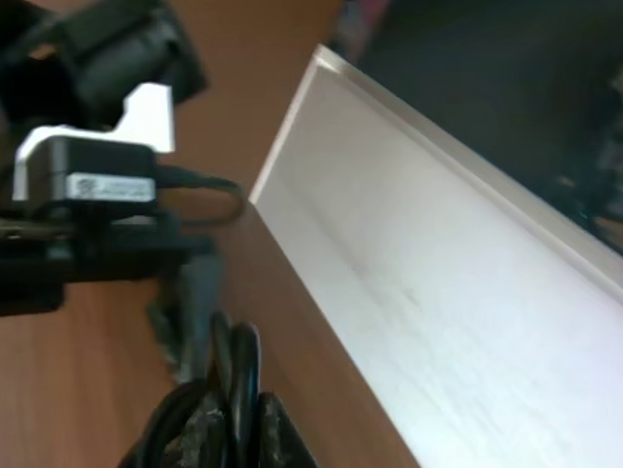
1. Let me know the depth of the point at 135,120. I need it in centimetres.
about 19.0 centimetres
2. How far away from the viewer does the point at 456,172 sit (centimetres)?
about 75.0 centimetres
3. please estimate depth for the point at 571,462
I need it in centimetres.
about 58.4 centimetres
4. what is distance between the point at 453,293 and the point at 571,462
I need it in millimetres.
about 244 millimetres
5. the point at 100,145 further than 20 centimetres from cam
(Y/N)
N
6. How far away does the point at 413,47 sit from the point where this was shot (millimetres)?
about 1089 millimetres
